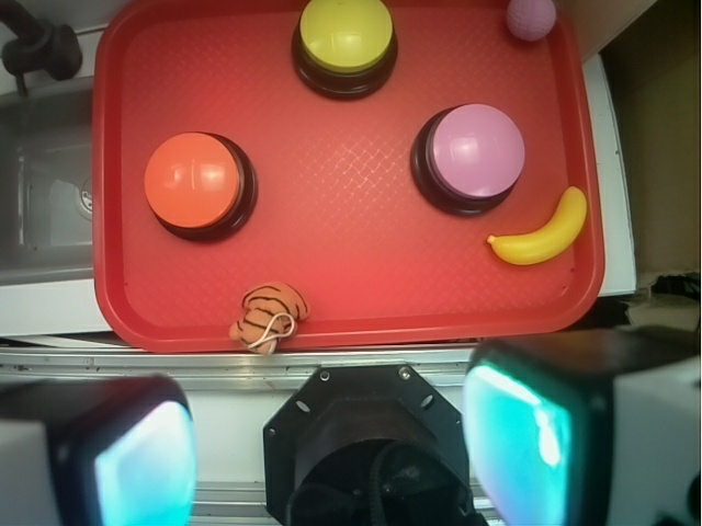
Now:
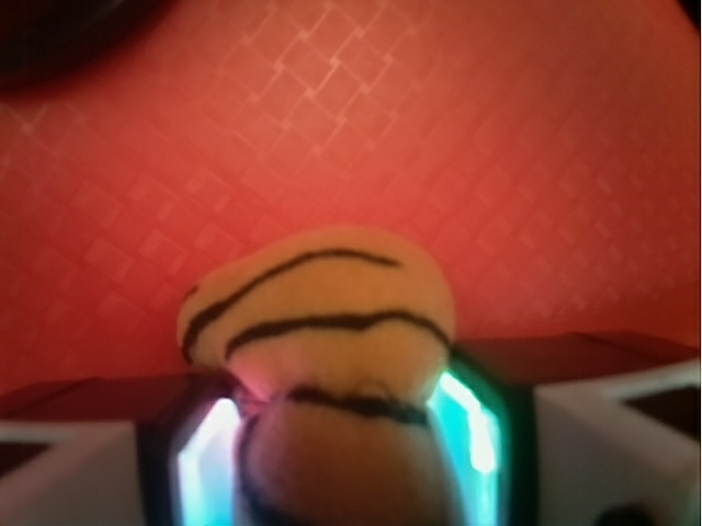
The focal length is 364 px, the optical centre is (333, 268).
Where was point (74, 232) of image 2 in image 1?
[213, 279]
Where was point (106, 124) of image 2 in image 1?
[225, 253]
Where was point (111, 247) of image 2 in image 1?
[222, 283]
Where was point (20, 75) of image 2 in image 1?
[205, 240]
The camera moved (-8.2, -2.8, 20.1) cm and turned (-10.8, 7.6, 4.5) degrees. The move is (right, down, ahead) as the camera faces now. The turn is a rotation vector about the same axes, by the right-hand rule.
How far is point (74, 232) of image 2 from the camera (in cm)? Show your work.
Match in image 1: (213, 279)
Lens distortion: too large to triangulate
Estimated depth ~ 7.0 cm
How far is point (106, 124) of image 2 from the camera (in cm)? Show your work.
Match in image 1: (225, 253)
Lens distortion: too large to triangulate
Estimated depth ~ 6.8 cm
